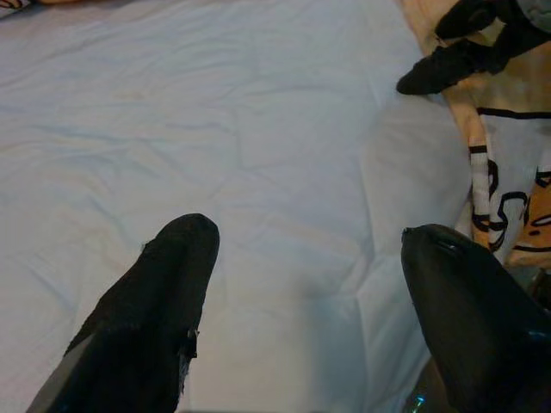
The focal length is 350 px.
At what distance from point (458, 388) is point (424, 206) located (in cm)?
21.9

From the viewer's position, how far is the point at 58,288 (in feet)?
0.894

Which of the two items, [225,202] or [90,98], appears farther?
[90,98]

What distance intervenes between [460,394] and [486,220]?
264mm

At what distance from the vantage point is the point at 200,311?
0.284ft

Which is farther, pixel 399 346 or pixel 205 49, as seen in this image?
pixel 205 49

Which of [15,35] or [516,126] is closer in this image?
[516,126]

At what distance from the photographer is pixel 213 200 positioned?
0.282 metres

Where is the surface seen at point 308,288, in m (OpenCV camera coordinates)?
(0.022, 0.057, 0.245)

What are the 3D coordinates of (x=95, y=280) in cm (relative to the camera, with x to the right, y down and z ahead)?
(-14.0, 5.7, 26.9)

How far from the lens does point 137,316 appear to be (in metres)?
0.060

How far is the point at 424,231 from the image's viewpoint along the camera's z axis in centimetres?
9.1

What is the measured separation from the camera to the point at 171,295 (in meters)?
0.068

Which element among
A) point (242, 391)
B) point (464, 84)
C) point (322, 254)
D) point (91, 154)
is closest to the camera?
point (242, 391)

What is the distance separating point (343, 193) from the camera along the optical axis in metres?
0.270

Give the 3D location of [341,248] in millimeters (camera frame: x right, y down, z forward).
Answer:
(46, 30, 255)

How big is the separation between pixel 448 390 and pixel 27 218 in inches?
14.00

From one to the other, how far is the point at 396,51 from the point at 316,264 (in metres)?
0.205

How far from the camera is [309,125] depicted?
298mm

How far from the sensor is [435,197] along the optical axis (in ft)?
0.908

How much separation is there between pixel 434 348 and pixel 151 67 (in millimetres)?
392

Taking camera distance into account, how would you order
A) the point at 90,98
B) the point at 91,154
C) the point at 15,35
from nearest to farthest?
the point at 91,154 < the point at 90,98 < the point at 15,35

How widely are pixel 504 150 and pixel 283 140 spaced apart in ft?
0.596
